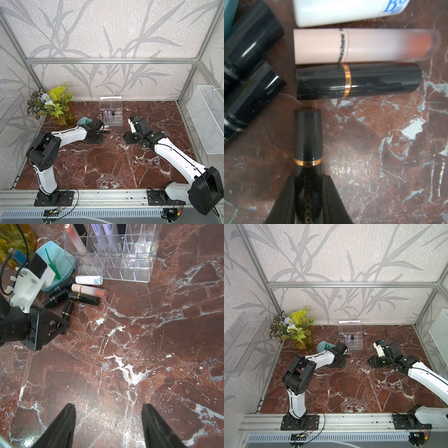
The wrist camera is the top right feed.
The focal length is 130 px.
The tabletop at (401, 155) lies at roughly 0.121 metres from the camera.
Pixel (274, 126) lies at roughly 0.084 metres from the camera.
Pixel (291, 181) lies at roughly 0.080 metres from the camera.
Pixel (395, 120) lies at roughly 0.114 metres from the camera.
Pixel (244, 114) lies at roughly 0.062 metres from the camera.
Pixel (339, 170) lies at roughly 0.105 metres from the camera.
